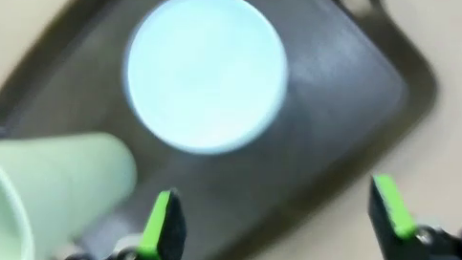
### Straight-line distance, the pale green cup seen at (32, 200) to the light blue bowl seen at (205, 71)?
A: 15 cm
B: 21 cm
A: 15 cm

### How broad is the light blue bowl?
A: 17 cm
B: 12 cm
C: 8 cm
D: 6 cm
B: 12 cm

### Camera-to-light blue bowl range?
A: 42 cm
B: 25 cm
B: 25 cm

